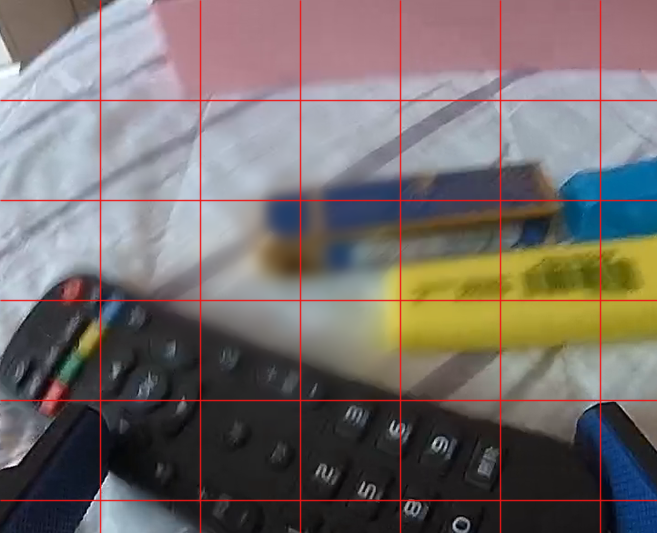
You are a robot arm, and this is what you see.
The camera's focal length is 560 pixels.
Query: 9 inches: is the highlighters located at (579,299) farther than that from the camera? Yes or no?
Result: No
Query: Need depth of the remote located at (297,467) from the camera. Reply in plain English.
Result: 4.2 inches or so.
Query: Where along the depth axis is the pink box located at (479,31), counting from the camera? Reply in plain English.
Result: 7.6 inches, roughly.
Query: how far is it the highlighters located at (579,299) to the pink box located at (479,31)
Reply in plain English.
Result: Around 4.7 inches.
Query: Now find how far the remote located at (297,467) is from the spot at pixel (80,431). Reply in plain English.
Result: roughly 1.7 inches
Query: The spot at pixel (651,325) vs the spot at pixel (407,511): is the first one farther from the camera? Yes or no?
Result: Yes
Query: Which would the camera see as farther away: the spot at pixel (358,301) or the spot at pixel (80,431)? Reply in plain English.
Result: The spot at pixel (358,301), I'd say.
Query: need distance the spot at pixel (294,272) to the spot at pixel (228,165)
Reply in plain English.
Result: 2.2 inches
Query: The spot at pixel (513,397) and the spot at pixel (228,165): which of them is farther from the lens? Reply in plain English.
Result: The spot at pixel (228,165).
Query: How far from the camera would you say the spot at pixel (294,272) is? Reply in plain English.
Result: It's 5.8 inches away.
